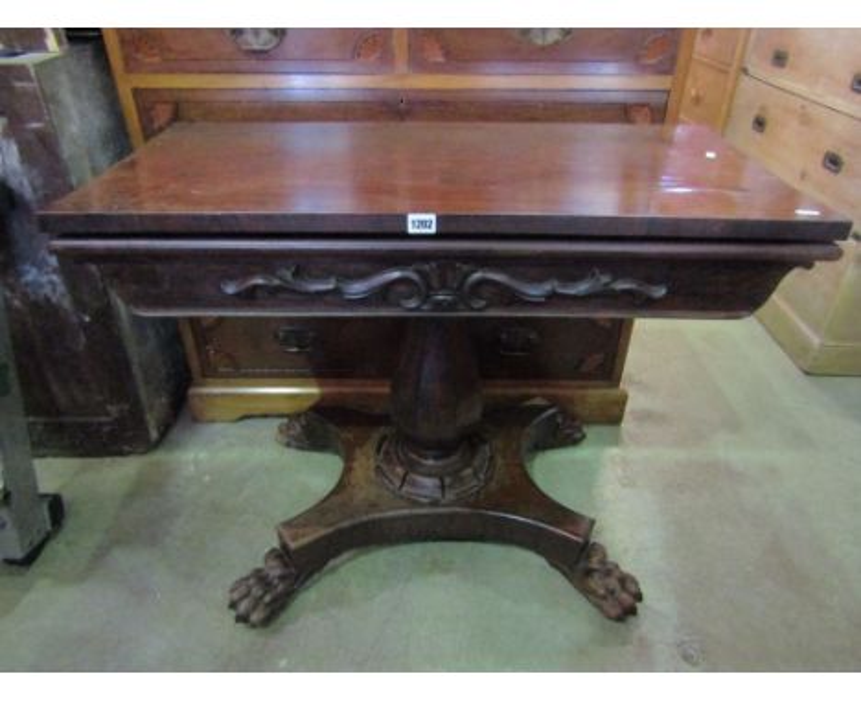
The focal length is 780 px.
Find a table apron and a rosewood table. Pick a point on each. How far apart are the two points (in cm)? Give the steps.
Table apron: pixel (449, 283), depth ~ 91.2 cm
Rosewood table: pixel (438, 278), depth ~ 90.7 cm
Difference in the image plane ~ 1.4 cm
Depth difference = 91.2 - 90.7 = 0.5 cm
Straight-line distance = sqrt(difference in the image plane**2 + depth difference**2) = sqrt(1.4**2 + 0.5**2) = 1.5 cm
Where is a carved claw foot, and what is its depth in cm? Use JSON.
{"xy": [264, 590], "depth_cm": 118.3}
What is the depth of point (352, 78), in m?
1.247
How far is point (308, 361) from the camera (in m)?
1.554
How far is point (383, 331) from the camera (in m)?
1.502
